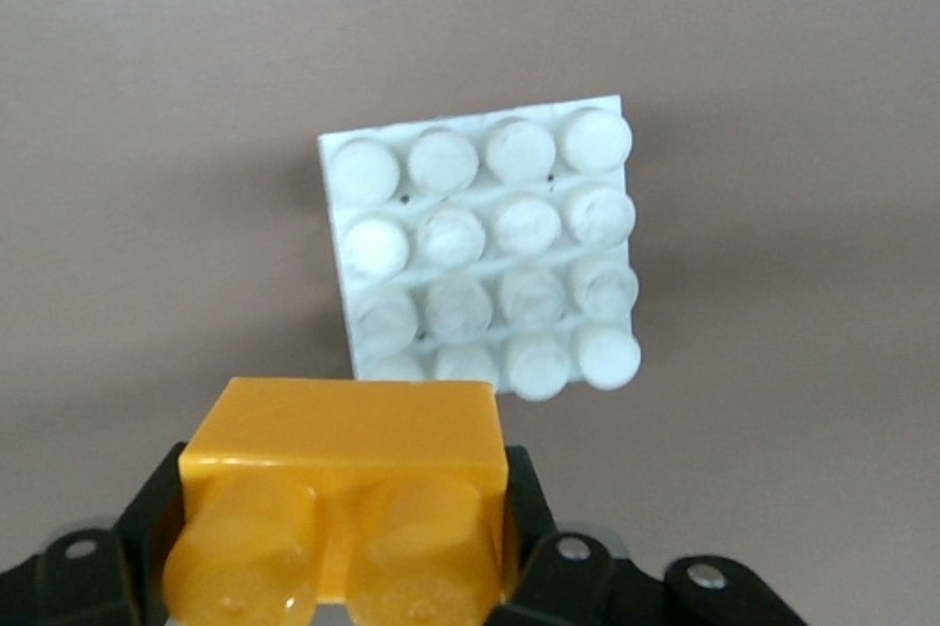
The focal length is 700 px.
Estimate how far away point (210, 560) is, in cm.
11.3
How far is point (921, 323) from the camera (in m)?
0.340
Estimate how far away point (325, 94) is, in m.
0.289
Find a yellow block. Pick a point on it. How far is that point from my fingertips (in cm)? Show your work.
Where the fingertips would meet: pixel (349, 476), depth ~ 16.4 cm
Yellow block: pixel (354, 493), depth ~ 12.9 cm
Ahead = object depth - fingertip depth = 12.9 - 16.4 = -3.5 cm
Right of the fingertips ~ 0.3 cm
Down from the fingertips ~ -1.0 cm
Total distance = sqrt(ahead**2 + right**2 + down**2) = sqrt((-3.5)**2 + 0.3**2 + (-1.0)**2) = 3.7 cm
